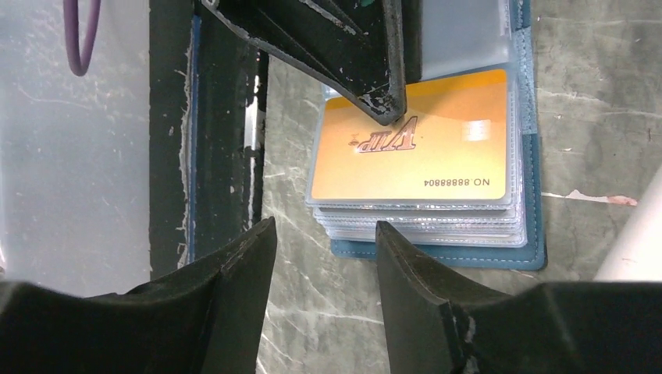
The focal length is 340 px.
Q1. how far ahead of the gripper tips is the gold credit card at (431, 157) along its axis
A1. 1.7 cm

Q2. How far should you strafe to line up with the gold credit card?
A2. Right: 4.5 cm

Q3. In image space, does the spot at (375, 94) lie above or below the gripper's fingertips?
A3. Above

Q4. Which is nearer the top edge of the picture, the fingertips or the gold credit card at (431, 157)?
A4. The gold credit card at (431, 157)

